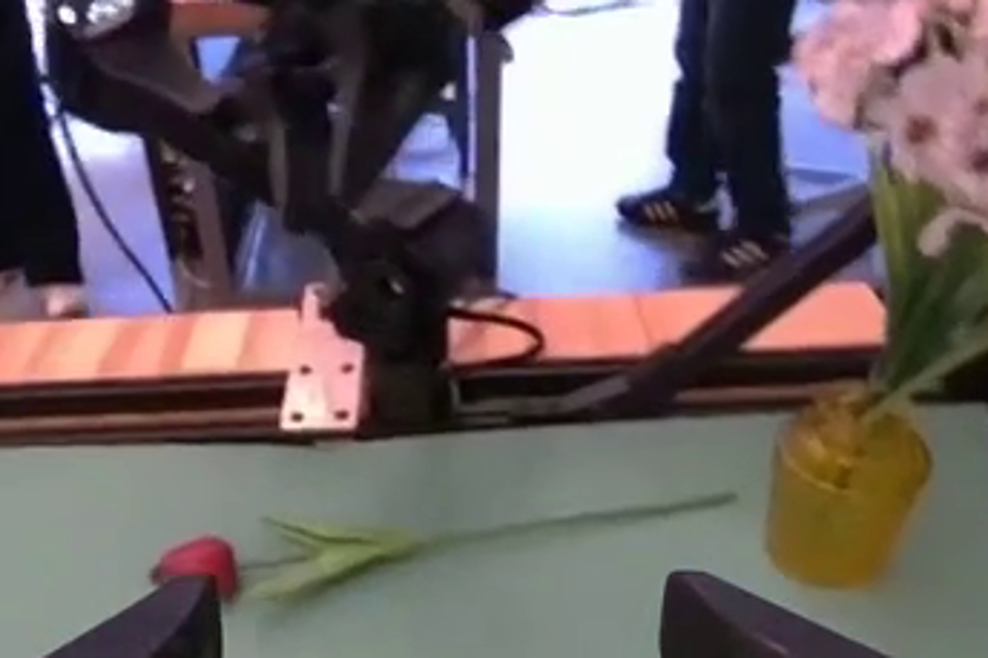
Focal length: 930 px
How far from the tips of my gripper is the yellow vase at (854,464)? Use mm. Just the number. 419
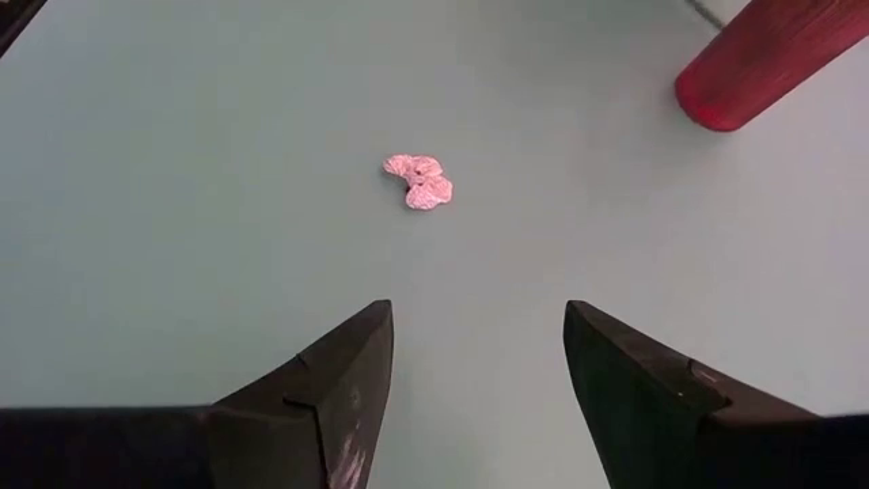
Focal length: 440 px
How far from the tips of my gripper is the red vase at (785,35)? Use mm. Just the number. 225
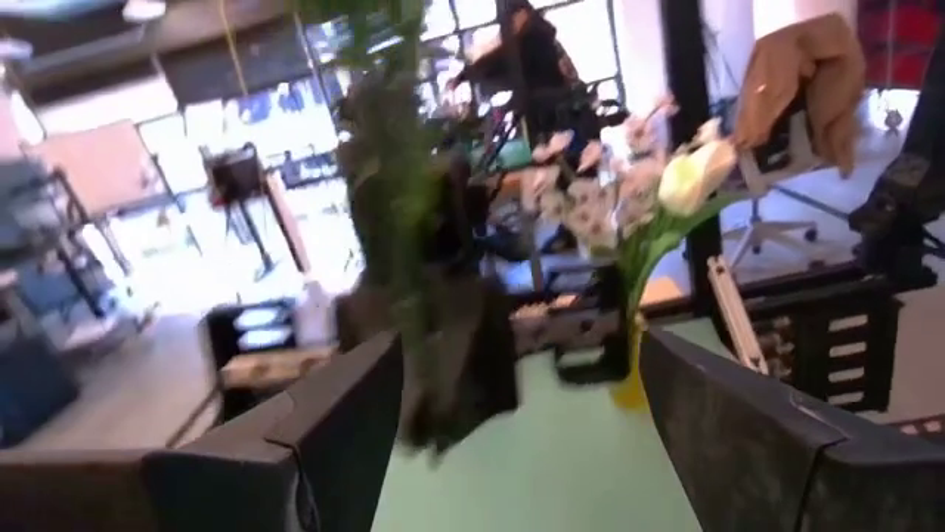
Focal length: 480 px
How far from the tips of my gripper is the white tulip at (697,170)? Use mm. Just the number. 282
